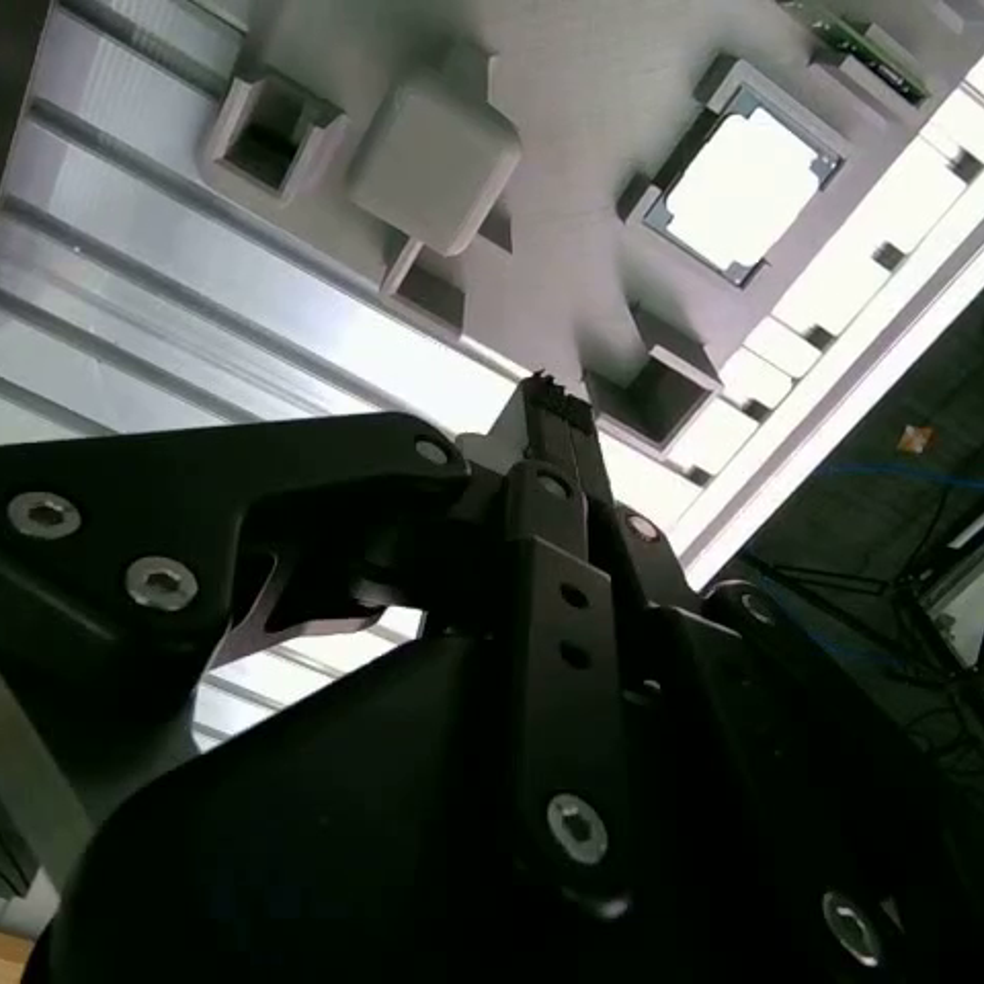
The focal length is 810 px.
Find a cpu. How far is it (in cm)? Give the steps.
Position in the image: (747, 185)
Edge pixels: (695, 153), (792, 222)
Size in the image = √((792 - 695)² + (222 - 153)²) = 119 px
Real size ≈ 4.4 cm
Distance from the camera = focal length · real size / size in the image = 810 · 4.4 / 119 = 29.9 cm
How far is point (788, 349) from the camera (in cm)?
34.1
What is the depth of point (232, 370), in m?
0.346
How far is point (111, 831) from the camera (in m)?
0.057
